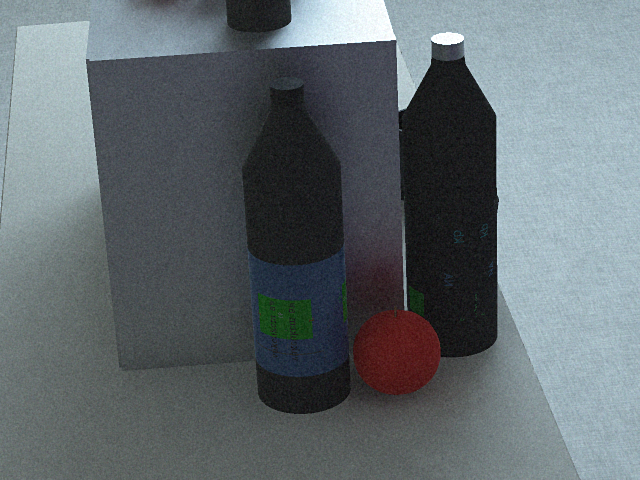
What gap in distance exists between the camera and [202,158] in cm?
175.4

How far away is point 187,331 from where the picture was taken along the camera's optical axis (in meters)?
1.834

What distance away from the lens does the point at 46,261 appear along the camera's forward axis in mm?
2065

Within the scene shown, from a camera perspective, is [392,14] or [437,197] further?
[392,14]

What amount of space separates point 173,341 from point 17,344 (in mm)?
174

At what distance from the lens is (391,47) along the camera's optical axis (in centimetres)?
171.9

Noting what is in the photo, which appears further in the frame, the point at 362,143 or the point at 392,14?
the point at 392,14

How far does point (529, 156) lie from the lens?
4.374 metres

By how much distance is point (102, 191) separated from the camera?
176.9cm

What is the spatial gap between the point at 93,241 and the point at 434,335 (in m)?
0.496

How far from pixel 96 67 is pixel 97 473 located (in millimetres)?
361

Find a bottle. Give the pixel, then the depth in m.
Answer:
(296, 258), 1.691 m

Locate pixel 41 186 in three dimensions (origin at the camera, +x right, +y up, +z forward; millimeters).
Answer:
(-326, 63, 2238)

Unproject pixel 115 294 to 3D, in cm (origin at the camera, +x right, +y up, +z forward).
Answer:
(-19.4, -5.2, 181.1)

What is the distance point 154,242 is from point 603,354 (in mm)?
1917

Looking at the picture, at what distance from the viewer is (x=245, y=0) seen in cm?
173.8

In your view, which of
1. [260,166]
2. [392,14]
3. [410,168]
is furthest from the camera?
[392,14]

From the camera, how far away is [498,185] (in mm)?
4243
